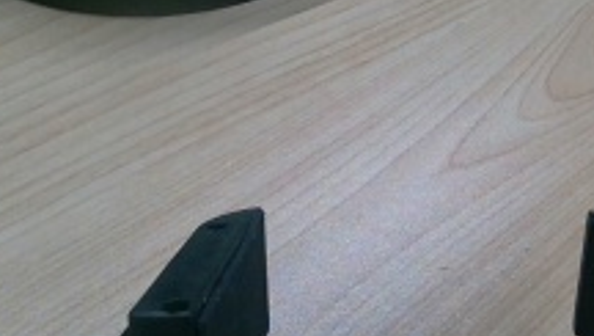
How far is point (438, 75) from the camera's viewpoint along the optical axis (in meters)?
0.183

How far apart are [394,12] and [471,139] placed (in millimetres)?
61

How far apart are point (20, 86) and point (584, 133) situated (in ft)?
0.528

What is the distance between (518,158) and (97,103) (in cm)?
11.8

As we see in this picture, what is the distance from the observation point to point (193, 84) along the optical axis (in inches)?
7.09

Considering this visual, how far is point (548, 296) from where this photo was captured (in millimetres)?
132

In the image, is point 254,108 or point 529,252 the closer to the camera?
point 529,252

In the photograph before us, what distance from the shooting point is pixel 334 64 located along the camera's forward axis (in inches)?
7.33

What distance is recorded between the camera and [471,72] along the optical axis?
18.4 cm

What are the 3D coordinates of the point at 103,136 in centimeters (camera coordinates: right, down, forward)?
(-5.1, -0.8, 16.6)

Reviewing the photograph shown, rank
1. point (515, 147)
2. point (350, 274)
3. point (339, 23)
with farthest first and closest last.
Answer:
point (339, 23) → point (515, 147) → point (350, 274)

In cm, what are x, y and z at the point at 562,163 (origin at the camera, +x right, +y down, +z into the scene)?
(7.4, -0.1, 15.9)

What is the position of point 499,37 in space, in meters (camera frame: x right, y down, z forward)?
(0.067, -0.043, 0.196)

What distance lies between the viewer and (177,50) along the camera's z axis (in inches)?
7.47

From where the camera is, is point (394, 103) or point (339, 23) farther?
point (339, 23)

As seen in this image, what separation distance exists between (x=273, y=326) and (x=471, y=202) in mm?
60

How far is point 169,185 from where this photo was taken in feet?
0.508

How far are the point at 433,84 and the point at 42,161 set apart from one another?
11.0 cm

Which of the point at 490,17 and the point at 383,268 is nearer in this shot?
the point at 383,268

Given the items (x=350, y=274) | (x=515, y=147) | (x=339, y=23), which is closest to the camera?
(x=350, y=274)

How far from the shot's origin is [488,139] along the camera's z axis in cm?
16.6

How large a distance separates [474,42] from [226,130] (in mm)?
87

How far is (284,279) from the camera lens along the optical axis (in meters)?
0.137
